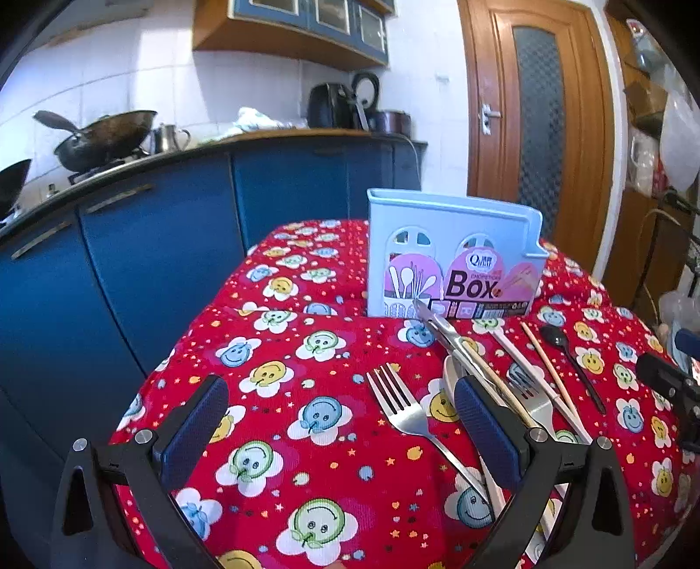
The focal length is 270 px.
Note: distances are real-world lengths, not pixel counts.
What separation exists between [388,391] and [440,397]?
3.7 centimetres

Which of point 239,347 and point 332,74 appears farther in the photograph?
point 332,74

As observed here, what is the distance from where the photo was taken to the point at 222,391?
0.100 metres

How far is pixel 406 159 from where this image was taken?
4.120ft

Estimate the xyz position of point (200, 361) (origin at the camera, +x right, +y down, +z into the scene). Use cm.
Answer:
(-12.3, 5.3, 20.4)

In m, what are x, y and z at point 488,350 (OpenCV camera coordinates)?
(0.123, 0.043, 0.205)

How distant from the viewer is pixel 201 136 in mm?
854

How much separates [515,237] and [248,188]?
0.622 m

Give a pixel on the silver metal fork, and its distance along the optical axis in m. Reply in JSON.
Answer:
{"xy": [405, 412], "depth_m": 0.164}

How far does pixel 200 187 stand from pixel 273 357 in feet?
1.642

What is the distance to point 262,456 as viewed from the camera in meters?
0.138

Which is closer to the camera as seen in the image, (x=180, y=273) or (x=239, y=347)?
(x=239, y=347)

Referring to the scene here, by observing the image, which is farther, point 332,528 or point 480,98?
point 480,98

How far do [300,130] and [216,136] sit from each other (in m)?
0.544

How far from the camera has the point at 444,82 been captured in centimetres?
108.4

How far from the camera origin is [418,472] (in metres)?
0.126

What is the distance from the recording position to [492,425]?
7.1 centimetres

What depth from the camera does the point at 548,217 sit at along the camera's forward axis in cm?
112.1
